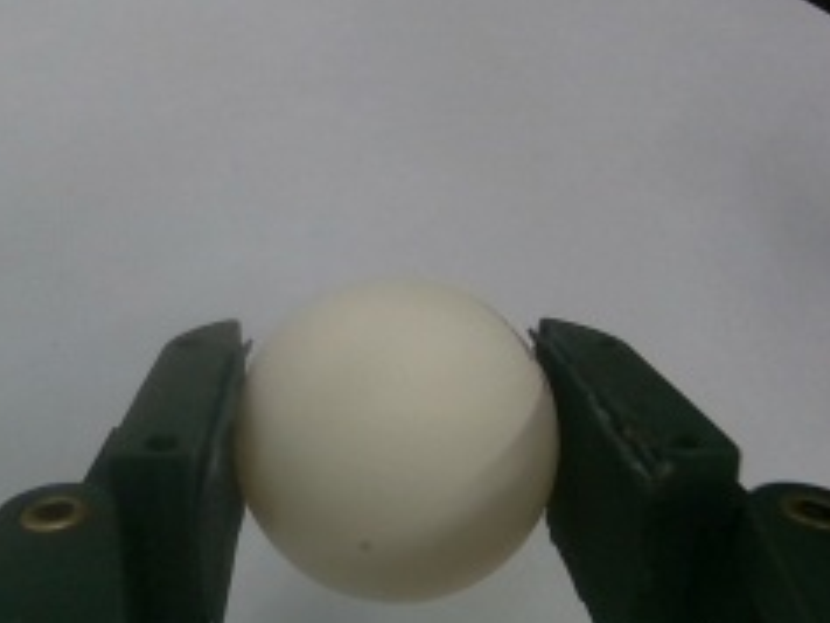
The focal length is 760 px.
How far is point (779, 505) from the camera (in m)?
0.067
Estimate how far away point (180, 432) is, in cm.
7.6
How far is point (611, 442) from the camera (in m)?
0.074
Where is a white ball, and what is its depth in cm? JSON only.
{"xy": [393, 432], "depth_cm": 6.8}
